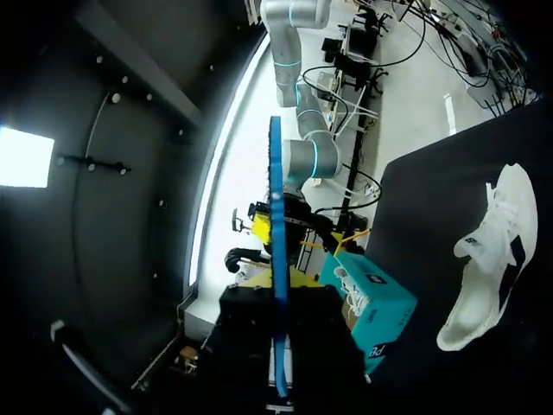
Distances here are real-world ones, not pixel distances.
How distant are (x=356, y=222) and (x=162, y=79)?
10.507 ft

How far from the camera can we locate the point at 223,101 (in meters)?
2.995

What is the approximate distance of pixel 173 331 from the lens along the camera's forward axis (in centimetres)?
270.5

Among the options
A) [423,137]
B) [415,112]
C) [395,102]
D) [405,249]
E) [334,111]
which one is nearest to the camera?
[405,249]

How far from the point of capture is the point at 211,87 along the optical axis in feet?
9.778

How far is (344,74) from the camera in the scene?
253.6cm

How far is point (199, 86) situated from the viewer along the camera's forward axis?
279.8 centimetres

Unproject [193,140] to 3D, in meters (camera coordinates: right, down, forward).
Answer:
(-1.691, -1.159, 3.031)

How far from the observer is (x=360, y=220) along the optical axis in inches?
91.10

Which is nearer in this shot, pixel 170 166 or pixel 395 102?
pixel 395 102

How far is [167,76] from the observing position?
5.156 feet

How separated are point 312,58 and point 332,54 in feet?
4.290

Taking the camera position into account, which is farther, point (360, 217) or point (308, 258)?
point (308, 258)

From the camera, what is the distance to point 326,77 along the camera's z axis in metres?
3.207

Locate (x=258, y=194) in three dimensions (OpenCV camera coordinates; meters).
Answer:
(-0.431, -0.116, 3.242)

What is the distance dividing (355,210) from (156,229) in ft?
11.797

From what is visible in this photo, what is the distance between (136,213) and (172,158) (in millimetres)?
1226

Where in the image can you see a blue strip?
[276,258]
